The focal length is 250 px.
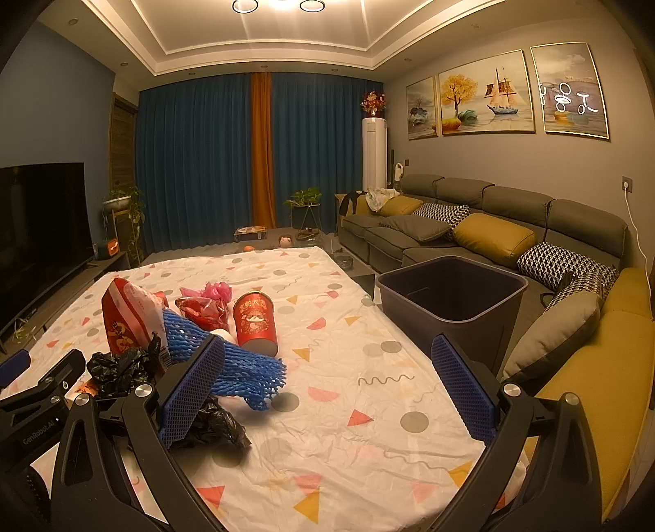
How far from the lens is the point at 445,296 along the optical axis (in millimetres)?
532

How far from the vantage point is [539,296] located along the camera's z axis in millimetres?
928

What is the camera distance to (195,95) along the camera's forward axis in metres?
2.527

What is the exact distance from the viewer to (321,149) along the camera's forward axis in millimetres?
3321

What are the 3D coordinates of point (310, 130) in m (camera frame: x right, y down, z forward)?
(-0.224, -1.922, 3.184)

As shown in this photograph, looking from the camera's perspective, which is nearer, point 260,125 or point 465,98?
point 465,98

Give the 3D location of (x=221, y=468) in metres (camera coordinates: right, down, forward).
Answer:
(-0.102, 0.197, 0.173)

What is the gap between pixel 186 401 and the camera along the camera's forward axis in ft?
0.230

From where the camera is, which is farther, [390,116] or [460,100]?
[390,116]

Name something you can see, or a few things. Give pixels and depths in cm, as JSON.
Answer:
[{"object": "bin", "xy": [450, 295], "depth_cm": 51.8}]

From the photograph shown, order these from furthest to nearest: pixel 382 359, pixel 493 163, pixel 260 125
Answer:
pixel 260 125
pixel 493 163
pixel 382 359

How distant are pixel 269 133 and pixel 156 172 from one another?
5.451 ft

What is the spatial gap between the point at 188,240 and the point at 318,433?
356.8cm

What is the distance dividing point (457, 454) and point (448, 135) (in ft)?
9.426

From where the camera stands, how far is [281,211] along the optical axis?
3.456 meters

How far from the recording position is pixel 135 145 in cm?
247.1

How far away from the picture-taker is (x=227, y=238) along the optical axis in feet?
10.975

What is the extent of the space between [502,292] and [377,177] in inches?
126.80
